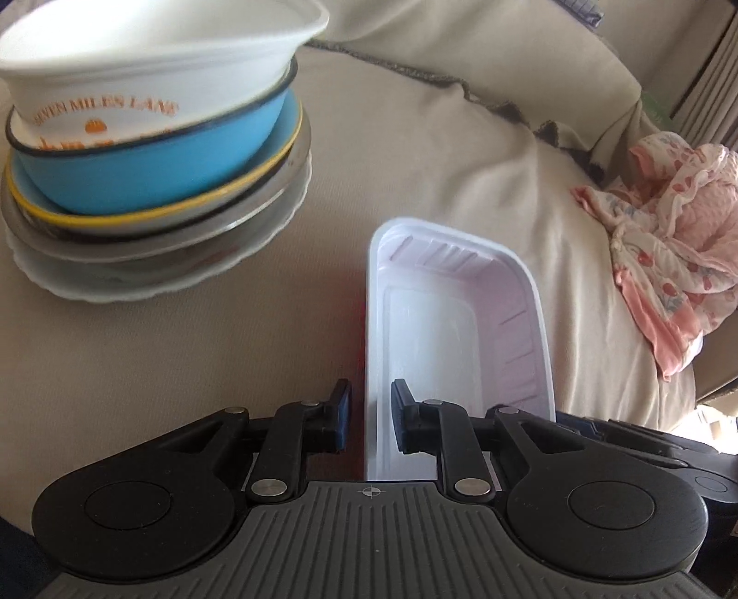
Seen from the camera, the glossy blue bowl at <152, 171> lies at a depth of 9 cm.
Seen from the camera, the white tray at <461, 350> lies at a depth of 20 cm.
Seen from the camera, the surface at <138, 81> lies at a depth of 6 cm.
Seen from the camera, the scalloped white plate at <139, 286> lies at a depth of 11 cm.
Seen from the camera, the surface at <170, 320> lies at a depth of 15 cm.
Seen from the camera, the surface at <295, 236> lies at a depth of 20 cm.
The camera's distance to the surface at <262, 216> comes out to 14 cm.
